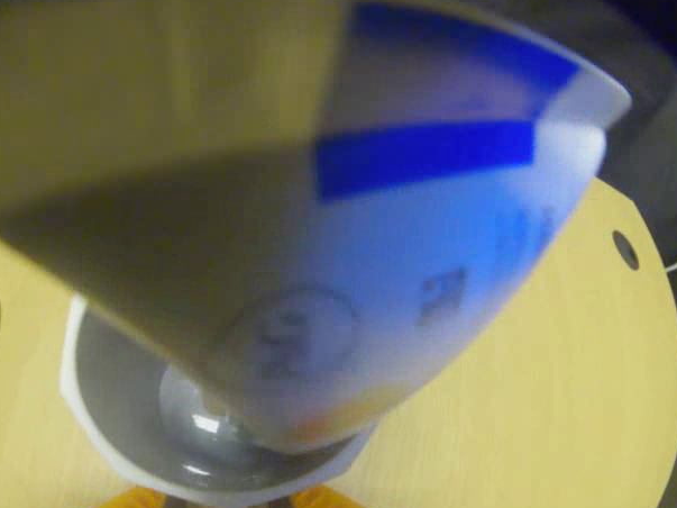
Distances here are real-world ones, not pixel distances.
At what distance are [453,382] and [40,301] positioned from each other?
0.788 ft

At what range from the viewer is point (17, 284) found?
0.148 meters

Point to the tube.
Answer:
(404, 265)

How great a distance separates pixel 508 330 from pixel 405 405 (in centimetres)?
9.7

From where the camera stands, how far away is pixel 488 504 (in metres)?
0.147

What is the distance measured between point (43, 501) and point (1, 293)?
141 millimetres

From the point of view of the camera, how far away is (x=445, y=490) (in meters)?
0.148

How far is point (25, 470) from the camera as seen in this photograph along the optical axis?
9.2 centimetres

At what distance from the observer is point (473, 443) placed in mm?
168

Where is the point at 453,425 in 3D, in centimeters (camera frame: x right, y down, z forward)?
(7.0, 9.9, 17.1)

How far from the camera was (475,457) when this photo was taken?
163mm

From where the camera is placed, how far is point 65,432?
0.113m

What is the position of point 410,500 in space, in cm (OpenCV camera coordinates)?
(4.8, 13.4, 14.1)

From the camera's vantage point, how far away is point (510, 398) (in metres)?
0.190

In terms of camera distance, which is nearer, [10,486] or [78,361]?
[78,361]

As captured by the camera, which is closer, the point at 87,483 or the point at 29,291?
the point at 87,483

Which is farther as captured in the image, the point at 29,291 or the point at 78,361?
the point at 29,291

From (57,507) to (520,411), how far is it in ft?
0.870
